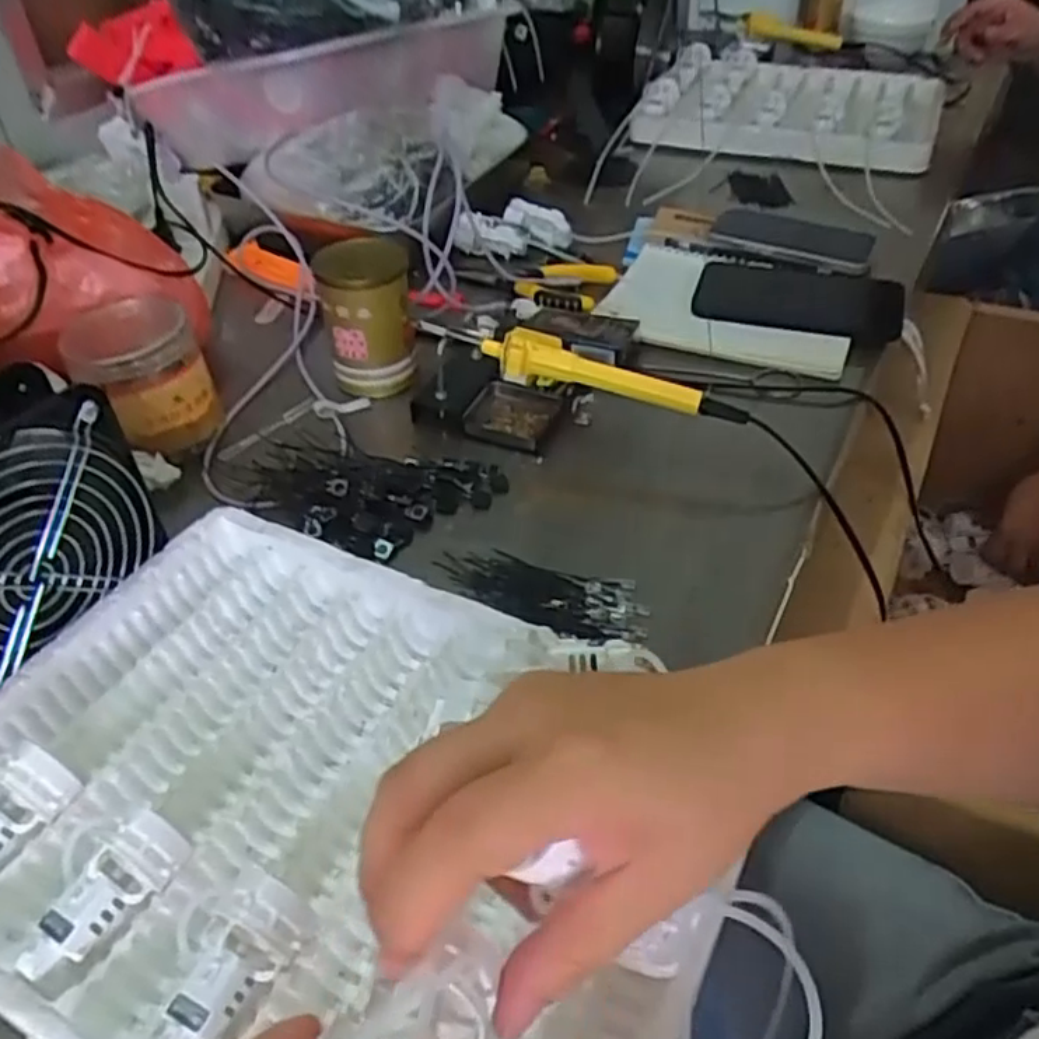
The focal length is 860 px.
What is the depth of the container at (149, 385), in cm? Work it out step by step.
Edge pixels: (112, 302), (173, 456)
True size ≈ 11.3 cm
Size in pixels = √((173 − 112)² + (456 − 302)²) = 166 px
Distance = focal length × true size / size in pixels = 860 × 11.3 / 166 = 58.5 cm
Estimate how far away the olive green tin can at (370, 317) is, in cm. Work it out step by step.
Edge pixels: (362, 237), (373, 399)
True size ≈ 12.3 cm
Size in pixels = √((373 − 362)² + (399 − 237)²) = 162 px
Distance = focal length × true size / size in pixels = 860 × 12.3 / 162 = 65.3 cm
